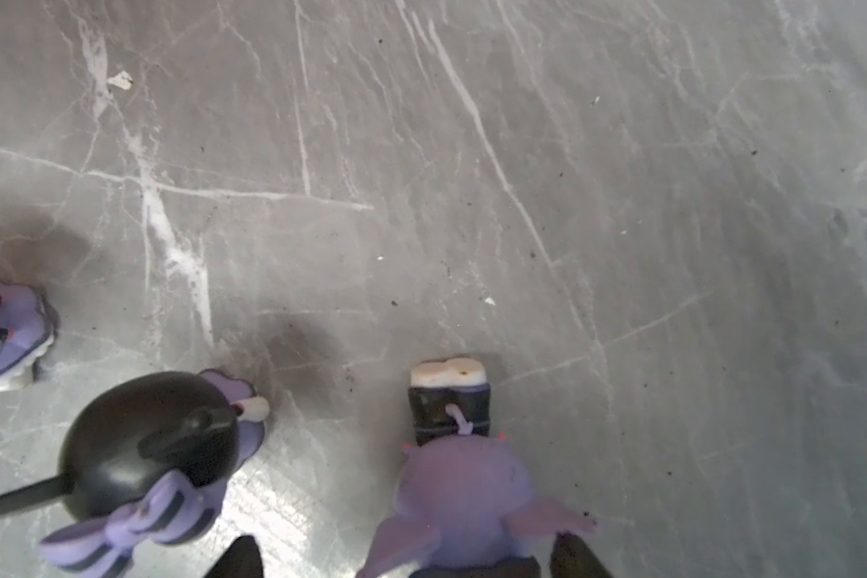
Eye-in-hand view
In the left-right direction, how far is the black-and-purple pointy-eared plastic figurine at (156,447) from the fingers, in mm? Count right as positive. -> -50
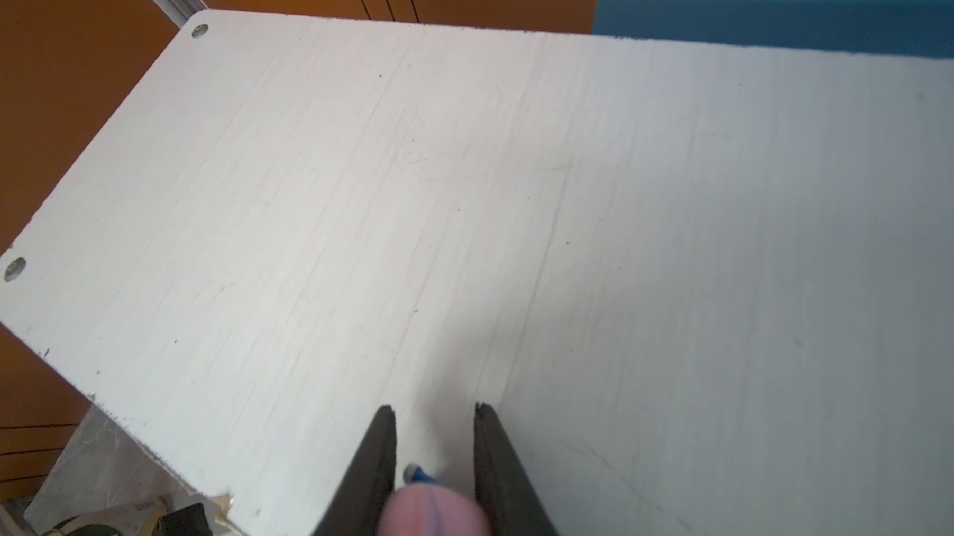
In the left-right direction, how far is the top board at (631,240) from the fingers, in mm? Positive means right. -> 60
